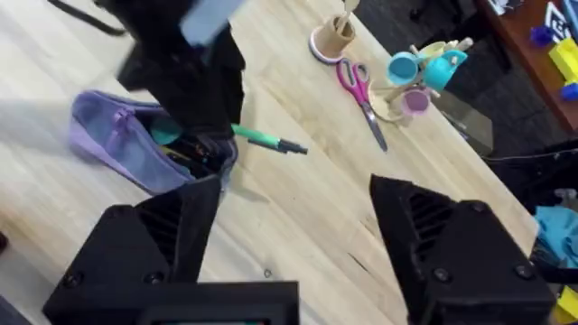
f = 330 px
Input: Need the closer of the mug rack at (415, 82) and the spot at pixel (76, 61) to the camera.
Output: The spot at pixel (76, 61)
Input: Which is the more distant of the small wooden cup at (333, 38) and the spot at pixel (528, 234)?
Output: The spot at pixel (528, 234)
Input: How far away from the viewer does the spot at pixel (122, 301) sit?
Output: 3.7 inches
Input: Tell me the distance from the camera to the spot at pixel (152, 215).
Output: 5.3 inches
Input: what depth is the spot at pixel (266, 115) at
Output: 22.7 inches
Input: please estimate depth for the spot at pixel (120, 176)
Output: 17.9 inches
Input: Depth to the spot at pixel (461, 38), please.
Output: 56.8 inches
